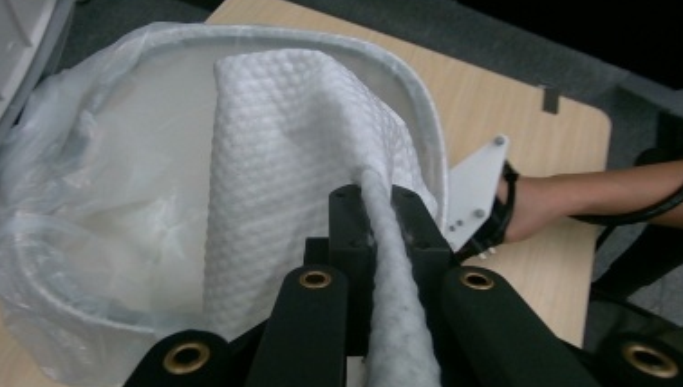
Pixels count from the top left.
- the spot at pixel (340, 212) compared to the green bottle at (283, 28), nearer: Not in view.
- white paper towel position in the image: (288, 181)
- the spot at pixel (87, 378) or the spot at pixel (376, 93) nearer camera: The spot at pixel (87, 378).
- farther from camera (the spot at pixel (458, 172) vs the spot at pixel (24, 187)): The spot at pixel (458, 172).
